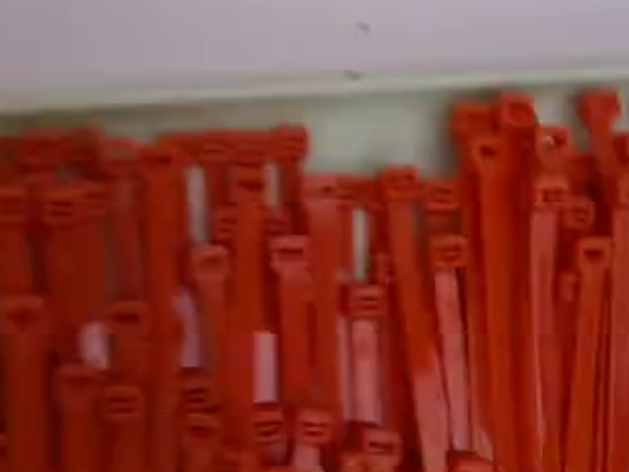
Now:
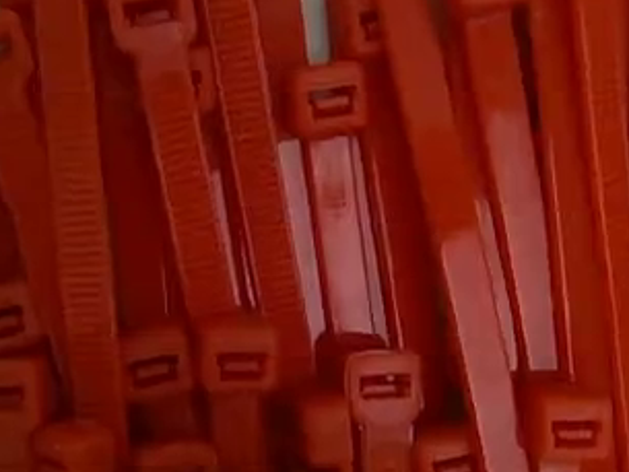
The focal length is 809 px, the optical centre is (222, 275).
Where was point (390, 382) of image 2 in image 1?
[384, 446]
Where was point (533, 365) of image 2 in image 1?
[456, 444]
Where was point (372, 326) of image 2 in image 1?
[375, 416]
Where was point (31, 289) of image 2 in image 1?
[217, 381]
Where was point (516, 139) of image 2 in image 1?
[454, 330]
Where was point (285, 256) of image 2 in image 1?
[339, 376]
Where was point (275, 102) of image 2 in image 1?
[338, 299]
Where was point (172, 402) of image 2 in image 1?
[277, 443]
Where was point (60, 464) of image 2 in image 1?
[223, 468]
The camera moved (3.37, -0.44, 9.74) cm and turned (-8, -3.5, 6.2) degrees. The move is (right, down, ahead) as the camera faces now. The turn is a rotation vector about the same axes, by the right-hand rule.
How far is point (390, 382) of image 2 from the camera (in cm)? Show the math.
In image 1: (384, 446)
Lens distortion: small
Corrected for the turn = (384, 446) rotated by (8, 3.5, -6.2) degrees = (444, 312)
Disparity in y = 312 - 382 = -70 px
Pixels from centre = 312 - 275 = 37 px
Depth = (focal length * move down - pixels from centre * move ahead) / disparity = (809 * (-0.44) - 37 * 9.74) / (-70) = (-355.96 - 360.38) / (-70) = -716.34 / (-70) = 10.2 cm
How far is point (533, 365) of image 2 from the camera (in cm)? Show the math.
In image 1: (456, 444)
Lens distortion: small
Corrected for the turn = (456, 444) rotated by (8, 3.5, -6.2) degrees = (517, 302)
Disparity in y = 302 - 365 = -63 px
Pixels from centre = 302 - 275 = 27 px
Depth = (focal length * move down - pixels from centre * move ahead) / disparity = (809 * (-0.44) - 27 * 9.74) / (-63) = (-355.96 - 262.98) / (-63) = -618.94 / (-63) = 9.8 cm
